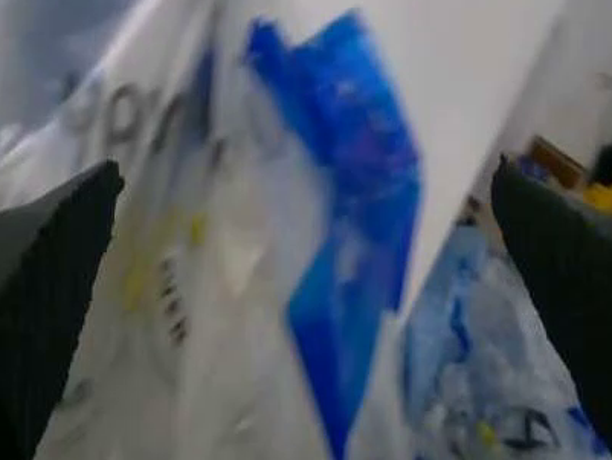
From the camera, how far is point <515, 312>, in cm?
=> 103.6 cm.
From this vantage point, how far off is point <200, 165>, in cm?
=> 39.4 cm.
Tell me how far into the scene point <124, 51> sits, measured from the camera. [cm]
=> 29.6 cm.
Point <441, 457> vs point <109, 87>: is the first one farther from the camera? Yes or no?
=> Yes.
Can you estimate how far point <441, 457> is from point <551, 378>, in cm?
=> 26.7 cm.
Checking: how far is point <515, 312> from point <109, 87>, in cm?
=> 93.5 cm.
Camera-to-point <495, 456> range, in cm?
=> 87.0 cm.
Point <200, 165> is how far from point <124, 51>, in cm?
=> 11.1 cm.
